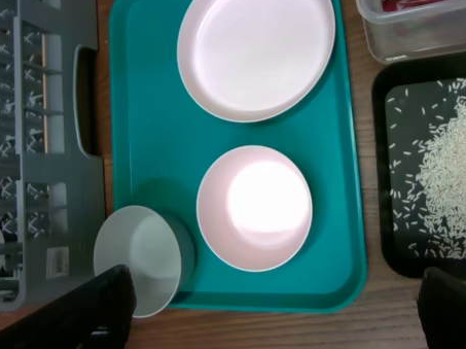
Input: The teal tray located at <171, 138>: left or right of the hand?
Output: Left
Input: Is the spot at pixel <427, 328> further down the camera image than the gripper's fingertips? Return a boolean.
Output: True
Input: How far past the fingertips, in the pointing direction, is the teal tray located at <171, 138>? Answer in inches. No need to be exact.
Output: 12 in
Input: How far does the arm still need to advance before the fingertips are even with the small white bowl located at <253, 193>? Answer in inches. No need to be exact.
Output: 9 in
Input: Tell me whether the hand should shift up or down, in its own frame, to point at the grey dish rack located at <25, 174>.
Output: Down
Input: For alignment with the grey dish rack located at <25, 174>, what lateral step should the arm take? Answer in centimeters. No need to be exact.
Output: Left 27 cm
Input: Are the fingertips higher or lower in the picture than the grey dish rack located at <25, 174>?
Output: Lower
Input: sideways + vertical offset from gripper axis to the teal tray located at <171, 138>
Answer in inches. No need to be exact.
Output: Left 5 in, then down 3 in
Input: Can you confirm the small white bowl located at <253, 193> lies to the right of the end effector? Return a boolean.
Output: False
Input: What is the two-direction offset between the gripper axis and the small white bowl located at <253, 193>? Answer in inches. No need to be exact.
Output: Left 1 in, then down 4 in
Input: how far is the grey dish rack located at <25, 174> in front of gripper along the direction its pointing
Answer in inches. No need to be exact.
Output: 10 in
